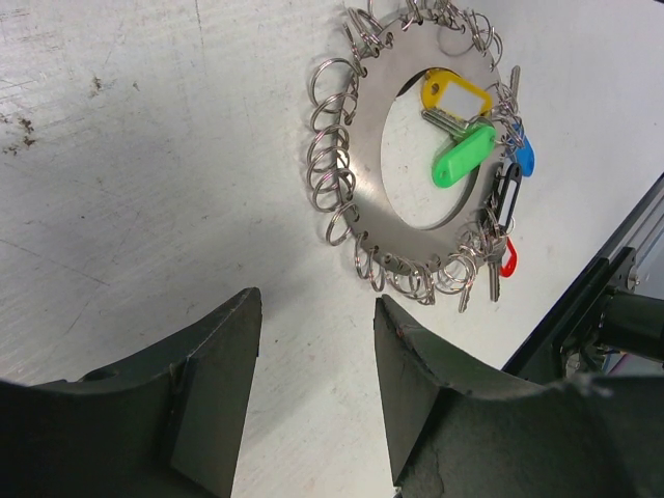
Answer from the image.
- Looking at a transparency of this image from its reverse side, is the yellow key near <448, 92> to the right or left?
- left
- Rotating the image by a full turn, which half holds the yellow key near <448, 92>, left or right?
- right
